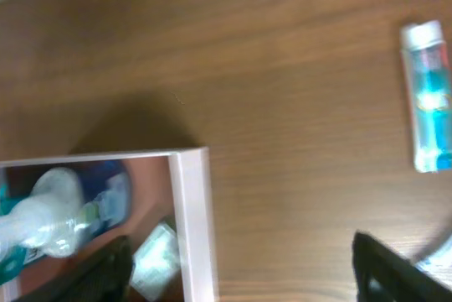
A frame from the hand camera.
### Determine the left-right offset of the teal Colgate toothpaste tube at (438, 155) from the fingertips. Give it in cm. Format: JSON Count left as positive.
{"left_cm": -20.6}

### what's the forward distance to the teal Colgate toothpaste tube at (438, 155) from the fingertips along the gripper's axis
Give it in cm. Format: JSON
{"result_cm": 17.8}

